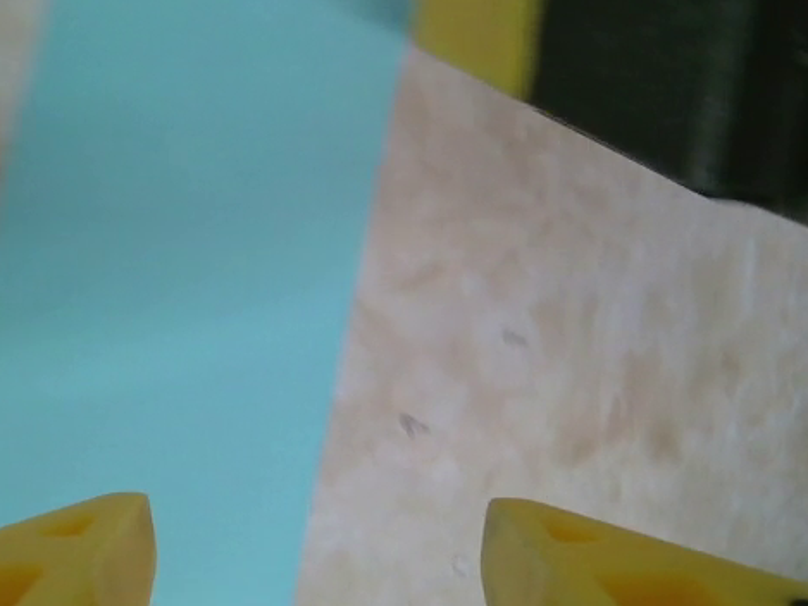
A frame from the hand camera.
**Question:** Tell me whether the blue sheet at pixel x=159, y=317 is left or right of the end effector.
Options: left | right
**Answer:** left

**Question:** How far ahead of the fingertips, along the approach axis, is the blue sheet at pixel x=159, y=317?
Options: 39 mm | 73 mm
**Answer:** 73 mm

